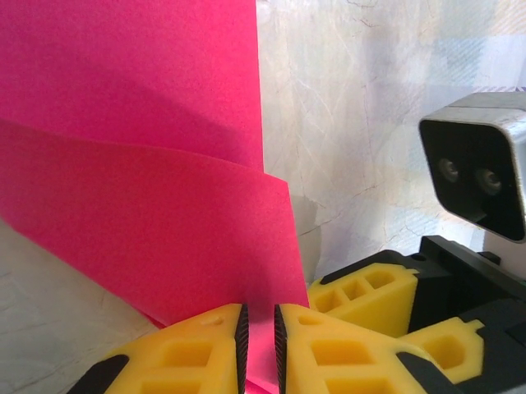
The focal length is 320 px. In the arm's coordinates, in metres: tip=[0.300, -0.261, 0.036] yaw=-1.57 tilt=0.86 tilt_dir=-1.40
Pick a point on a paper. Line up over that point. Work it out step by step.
Paper: pixel (132, 176)
Going straight down, the gripper lands at: (255, 316)
Error right in the picture ≈ -0.026 m
Error up in the picture ≈ 0.045 m
Picture right, in the arm's axes = (cos(yaw), sin(yaw)) = (cos(-1.57), sin(-1.57)) = (0.001, -1.000)
Picture up, in the arm's axes = (-sin(yaw), cos(yaw)) = (1.000, 0.001)
Move = error right × picture right + error up × picture up = -0.026 × (0.001, -1.000) + 0.045 × (1.000, 0.001) = (0.045, 0.026) m
New position = tip + move = (0.300, -0.261) + (0.045, 0.026) = (0.345, -0.235) m
Length of the move = √(0.045² + 0.026²) = 0.052 m
Lined up to begin with (within 0.02 m)? 0.052 ≥ 0.02, so no
